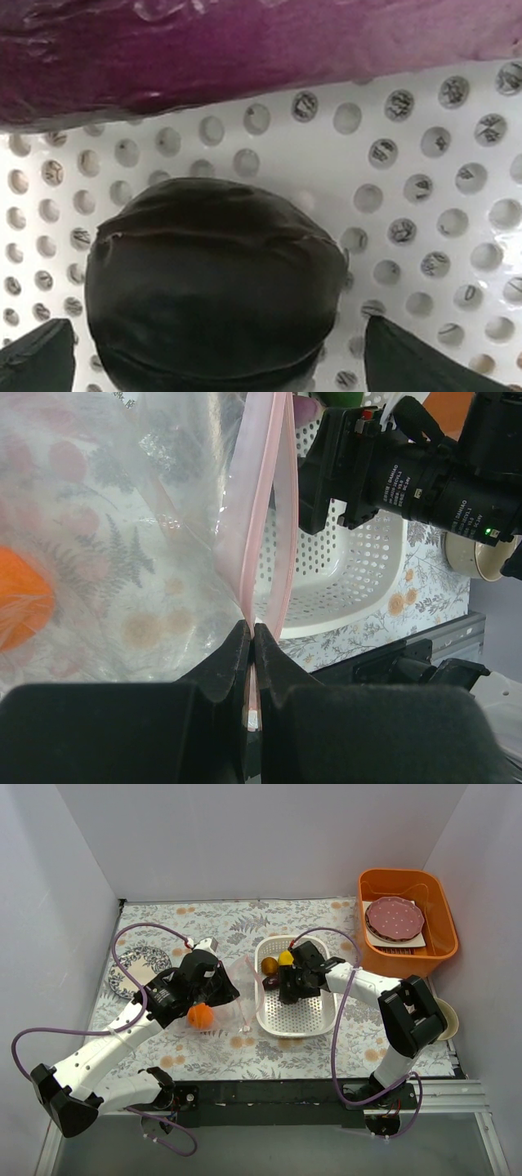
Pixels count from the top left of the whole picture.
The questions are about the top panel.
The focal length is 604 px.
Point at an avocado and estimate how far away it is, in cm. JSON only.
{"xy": [211, 288], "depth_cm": 11.4}
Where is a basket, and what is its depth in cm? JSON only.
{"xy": [499, 219], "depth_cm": 14.6}
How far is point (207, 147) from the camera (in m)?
0.156
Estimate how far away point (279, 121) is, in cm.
14.9
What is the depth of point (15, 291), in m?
0.192
